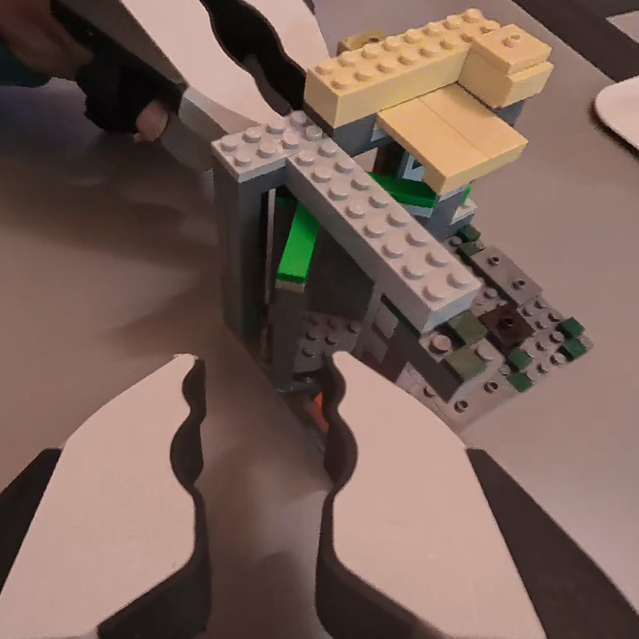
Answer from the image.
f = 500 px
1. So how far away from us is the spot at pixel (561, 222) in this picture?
11.0 inches.
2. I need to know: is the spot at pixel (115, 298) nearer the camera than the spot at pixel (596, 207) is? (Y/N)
Y.
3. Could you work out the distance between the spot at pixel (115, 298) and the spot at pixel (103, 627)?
7.1 inches.
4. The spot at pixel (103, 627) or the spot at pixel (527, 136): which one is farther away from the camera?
The spot at pixel (527, 136).
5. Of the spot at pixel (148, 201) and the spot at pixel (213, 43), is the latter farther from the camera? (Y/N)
N.
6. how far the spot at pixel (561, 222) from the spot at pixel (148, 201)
8.3 inches.
